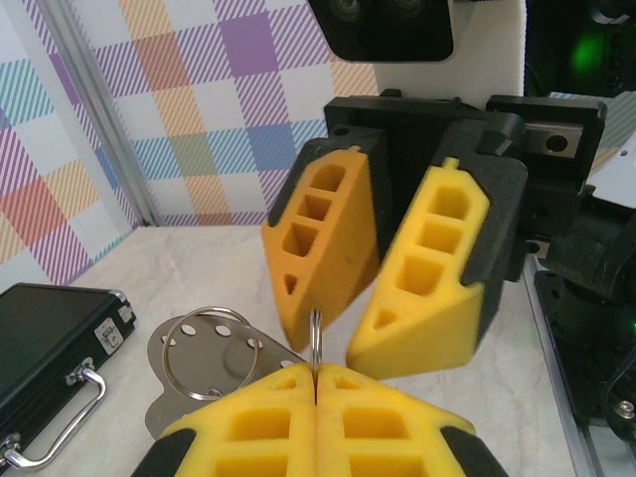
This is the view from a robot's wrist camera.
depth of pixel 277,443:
6 cm
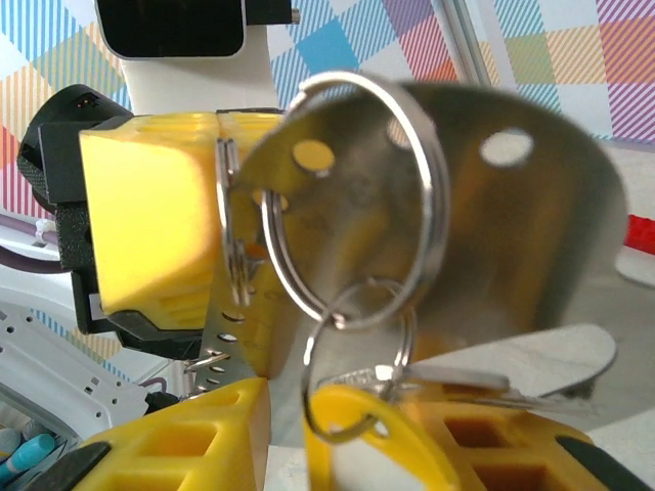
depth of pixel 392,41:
73 cm
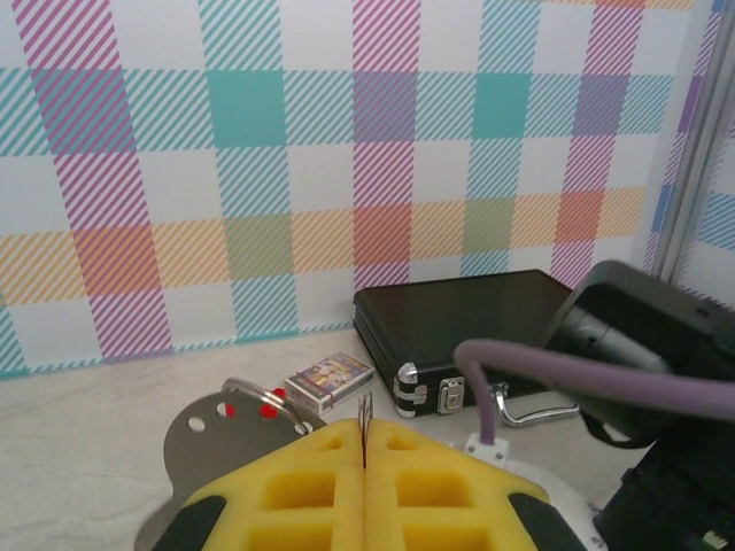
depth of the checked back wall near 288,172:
58 cm
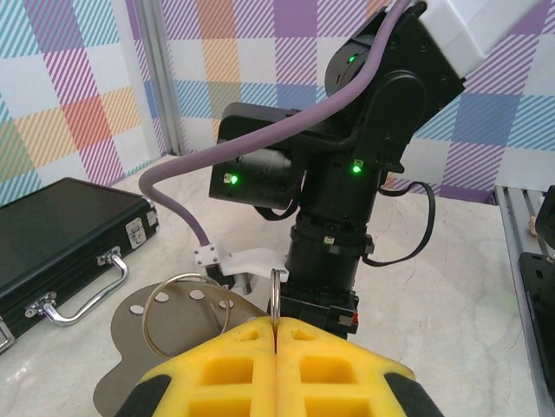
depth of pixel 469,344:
34 cm
